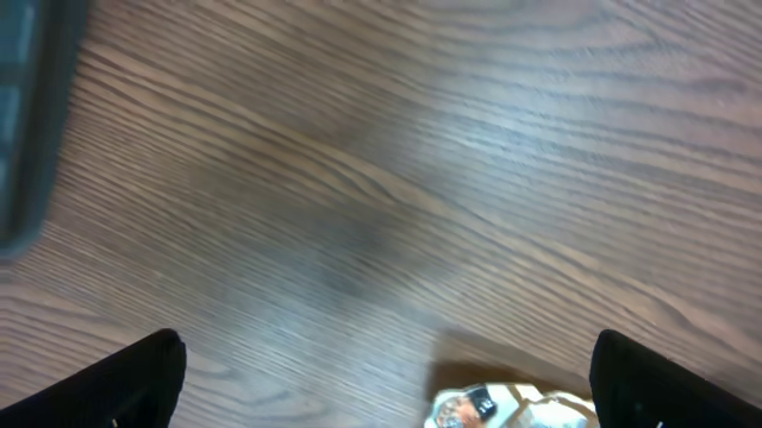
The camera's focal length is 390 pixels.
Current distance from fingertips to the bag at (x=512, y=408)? 8.1 inches
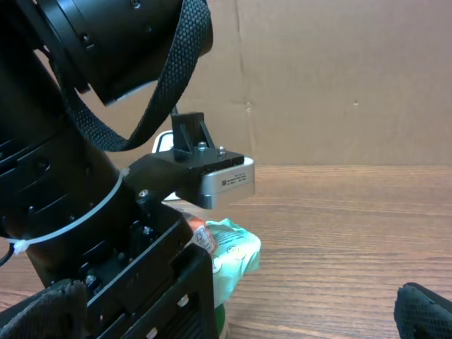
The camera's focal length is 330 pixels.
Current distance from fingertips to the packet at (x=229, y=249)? 4.6 inches
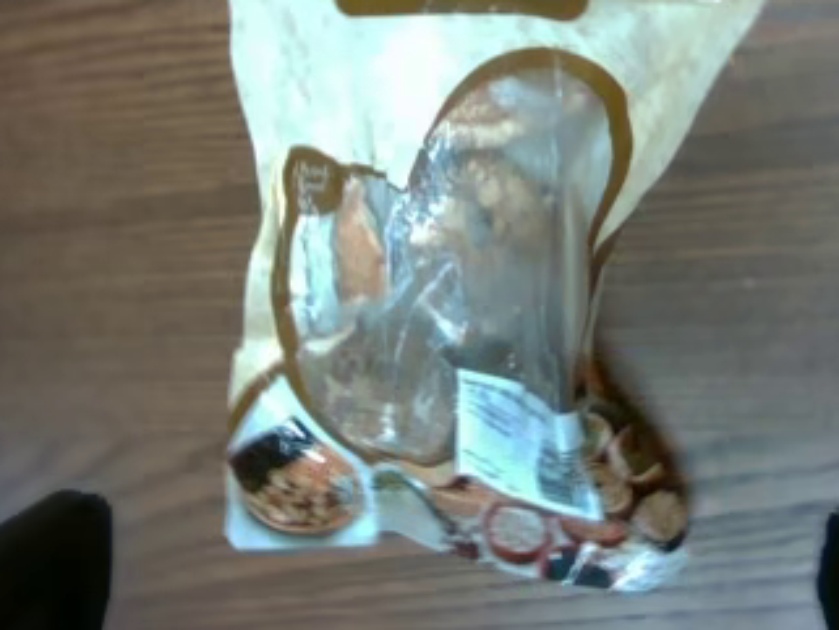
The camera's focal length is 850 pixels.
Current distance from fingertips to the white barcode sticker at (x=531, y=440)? 5.6 inches
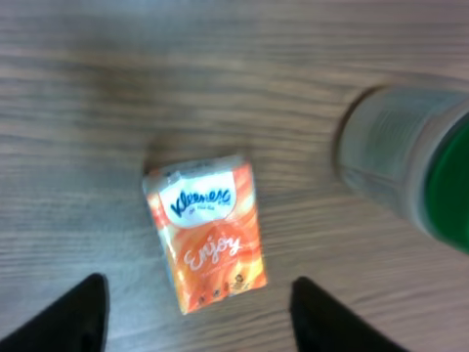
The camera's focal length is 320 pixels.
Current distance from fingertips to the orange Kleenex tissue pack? 2.3 inches
